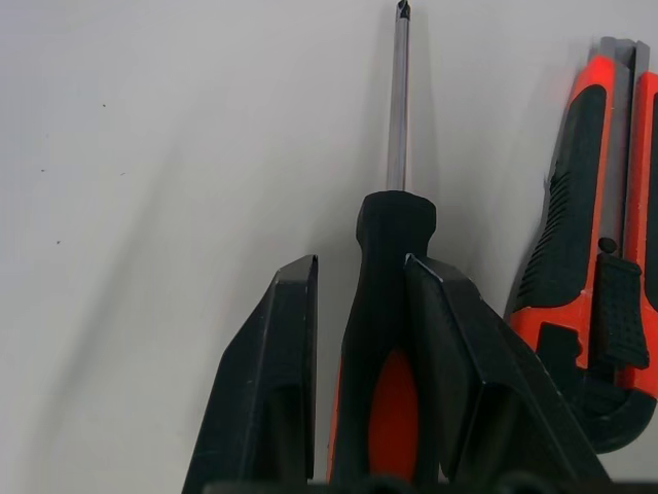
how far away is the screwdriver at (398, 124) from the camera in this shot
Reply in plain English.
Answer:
From where the picture was taken, the screwdriver at (398, 124) is about 124 mm away.
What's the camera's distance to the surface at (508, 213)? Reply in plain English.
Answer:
The distance between the lens and the surface at (508, 213) is 117 mm.
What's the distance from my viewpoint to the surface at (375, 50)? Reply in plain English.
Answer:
The camera is separated from the surface at (375, 50) by 137 mm.
